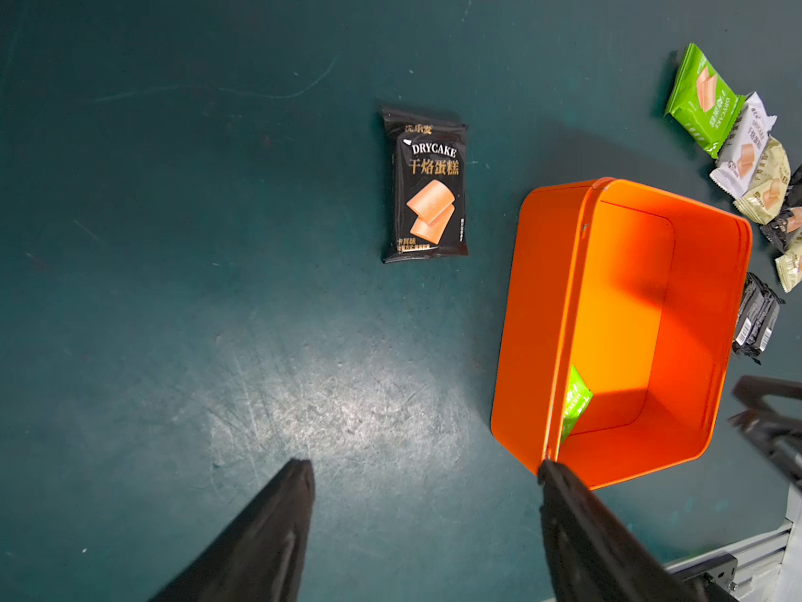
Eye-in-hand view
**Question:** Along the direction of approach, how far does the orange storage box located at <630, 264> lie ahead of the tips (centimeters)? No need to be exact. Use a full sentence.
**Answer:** Looking down the gripper's axis, the fingertips are behind the orange storage box located at <630, 264> by 20 cm.

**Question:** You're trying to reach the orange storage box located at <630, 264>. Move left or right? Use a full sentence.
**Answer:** In the photo, the orange storage box located at <630, 264> is found to the right of the gripper.

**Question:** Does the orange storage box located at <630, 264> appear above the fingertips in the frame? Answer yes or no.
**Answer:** Yes.

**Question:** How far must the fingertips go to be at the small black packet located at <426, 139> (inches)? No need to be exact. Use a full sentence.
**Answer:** Distance from the claw tips to the small black packet located at <426, 139> is estimated at 6 in.

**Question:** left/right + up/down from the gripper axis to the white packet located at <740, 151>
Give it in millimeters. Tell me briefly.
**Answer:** It's 294 mm right and 57 mm up.

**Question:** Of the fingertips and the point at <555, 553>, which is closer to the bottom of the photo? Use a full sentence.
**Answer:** The point at <555, 553> is nearer the bottom of the photo than the fingertips.

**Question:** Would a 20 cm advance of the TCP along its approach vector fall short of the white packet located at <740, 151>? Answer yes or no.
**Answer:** yes

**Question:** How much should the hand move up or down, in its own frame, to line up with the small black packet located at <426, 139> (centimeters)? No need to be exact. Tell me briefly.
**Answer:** You'd move 8 cm up.

